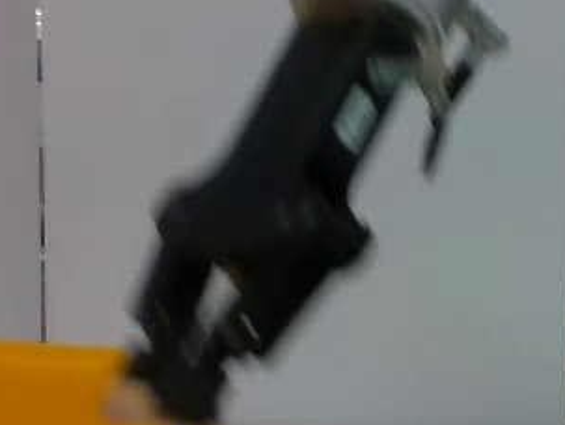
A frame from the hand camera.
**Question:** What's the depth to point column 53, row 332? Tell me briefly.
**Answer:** The distance from the camera to point column 53, row 332 is 34.6 in.

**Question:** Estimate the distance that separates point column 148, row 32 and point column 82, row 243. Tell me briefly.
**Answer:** Straight-line distance, point column 148, row 32 to point column 82, row 243: 6.5 in.

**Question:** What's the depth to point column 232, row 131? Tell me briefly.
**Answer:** Point column 232, row 131 is at a depth of 32.7 in.

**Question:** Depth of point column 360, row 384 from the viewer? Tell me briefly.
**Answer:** The camera sees point column 360, row 384 at a depth of 32.1 in.

